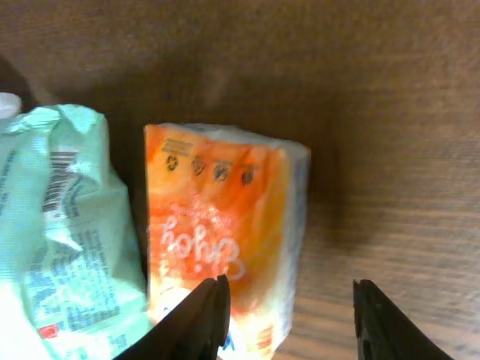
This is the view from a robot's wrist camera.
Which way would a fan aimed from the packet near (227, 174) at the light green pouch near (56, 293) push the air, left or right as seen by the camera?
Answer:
left
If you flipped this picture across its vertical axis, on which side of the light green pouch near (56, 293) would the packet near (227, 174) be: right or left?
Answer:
left
